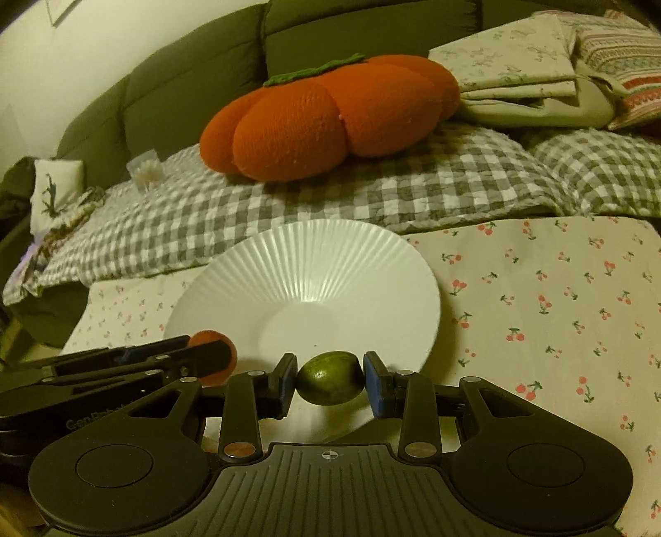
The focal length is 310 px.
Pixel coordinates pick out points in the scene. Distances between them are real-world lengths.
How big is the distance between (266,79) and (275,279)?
28.23 inches

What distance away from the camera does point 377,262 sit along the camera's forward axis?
241mm

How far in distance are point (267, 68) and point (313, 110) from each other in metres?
0.610

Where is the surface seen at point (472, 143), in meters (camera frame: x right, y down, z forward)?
(0.173, -0.174, 0.320)

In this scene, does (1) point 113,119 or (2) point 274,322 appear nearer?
(2) point 274,322

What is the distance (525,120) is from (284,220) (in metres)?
0.374

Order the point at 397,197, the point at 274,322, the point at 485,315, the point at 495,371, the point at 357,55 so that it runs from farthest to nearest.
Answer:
the point at 357,55
the point at 397,197
the point at 274,322
the point at 485,315
the point at 495,371

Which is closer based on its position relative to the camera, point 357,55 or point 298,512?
point 298,512

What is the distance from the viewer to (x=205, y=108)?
0.718 m

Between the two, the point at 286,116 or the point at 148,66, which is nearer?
the point at 286,116

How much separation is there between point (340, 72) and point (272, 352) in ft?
0.984

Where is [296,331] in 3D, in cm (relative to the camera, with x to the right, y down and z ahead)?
(-2.8, 3.7, 24.2)

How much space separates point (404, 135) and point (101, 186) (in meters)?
1.128

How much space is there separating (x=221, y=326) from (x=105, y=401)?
15.0 cm

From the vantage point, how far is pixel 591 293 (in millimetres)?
183

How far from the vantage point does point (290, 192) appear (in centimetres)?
33.3

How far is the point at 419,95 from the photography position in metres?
0.259

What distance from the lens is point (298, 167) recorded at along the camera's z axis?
29.2 cm

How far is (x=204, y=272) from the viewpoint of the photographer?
26.5 centimetres

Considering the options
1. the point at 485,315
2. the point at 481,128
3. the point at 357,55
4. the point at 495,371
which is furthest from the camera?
the point at 481,128

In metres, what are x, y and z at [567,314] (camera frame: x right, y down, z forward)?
(0.178, 0.022, 0.181)

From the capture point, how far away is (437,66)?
299 millimetres

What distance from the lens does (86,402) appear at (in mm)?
86
